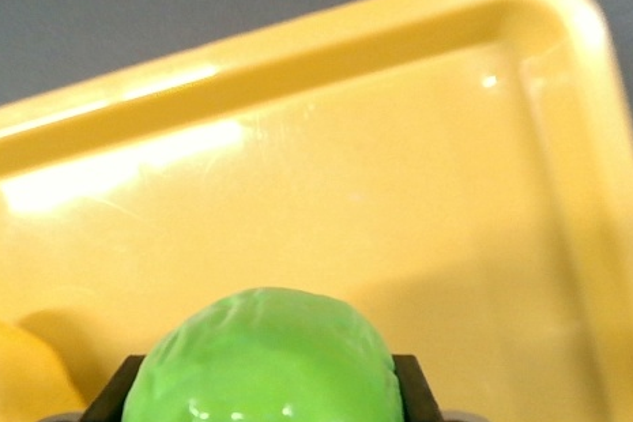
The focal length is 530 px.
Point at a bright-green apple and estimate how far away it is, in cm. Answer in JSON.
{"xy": [257, 407], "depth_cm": 10.5}
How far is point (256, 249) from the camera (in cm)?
24.8
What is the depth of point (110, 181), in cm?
25.5
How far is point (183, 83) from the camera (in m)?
0.225
